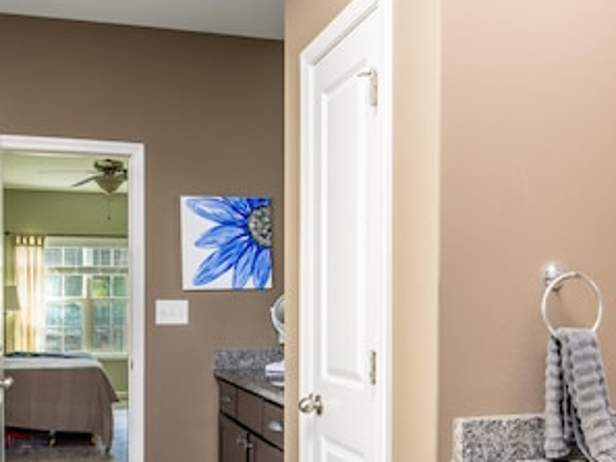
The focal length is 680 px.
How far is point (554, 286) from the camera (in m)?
1.572
